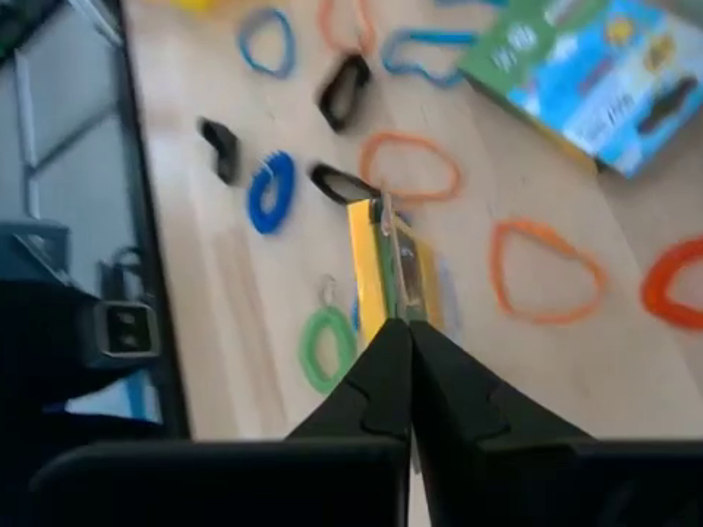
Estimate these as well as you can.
Tell me if the spot at pixel (281, 265) is farther away than the spot at pixel (428, 385). Format: JSON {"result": true}
does the spot at pixel (462, 123) sit further than 20 centimeters away from the lens
Format: JSON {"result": true}
Camera-to-spot at pixel (202, 308) range? [cm] Format: JSON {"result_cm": 38.4}
How far does the spot at pixel (481, 318) lie from the point of view of this shot? [cm] Format: JSON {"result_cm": 27.0}
what depth is the spot at pixel (270, 22) at
[cm] Format: JSON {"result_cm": 39.1}
What's the 3D distance the spot at pixel (428, 385) to the spot at pixel (462, 123)? [cm] Format: JSON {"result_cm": 24.4}
How much distance separates the camera from the spot at pixel (280, 41)? [cm] Format: JSON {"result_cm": 38.2}
